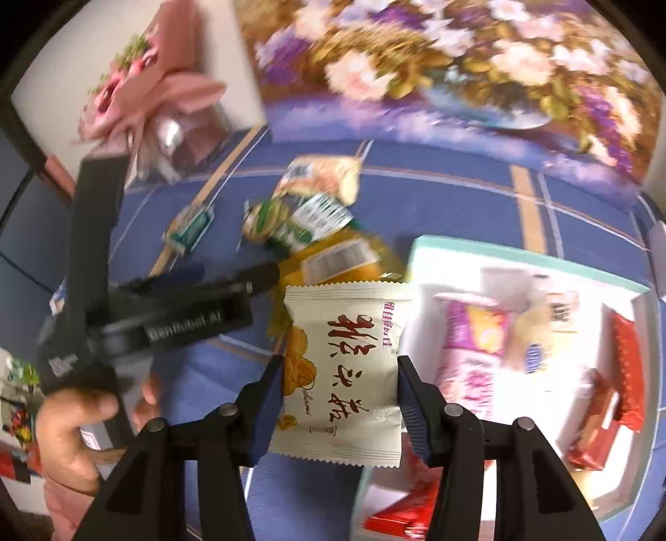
> Suppose the gripper picks items starting from the bottom of the frame and working up. Which of the barcode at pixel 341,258 or the white snack packet at pixel 341,412 does it pick first?
the white snack packet
> A caption banner slides in from one edge of the photo. From which edge, top or bottom, must it come to cover the white snack packet at pixel 341,412 before the barcode?
bottom
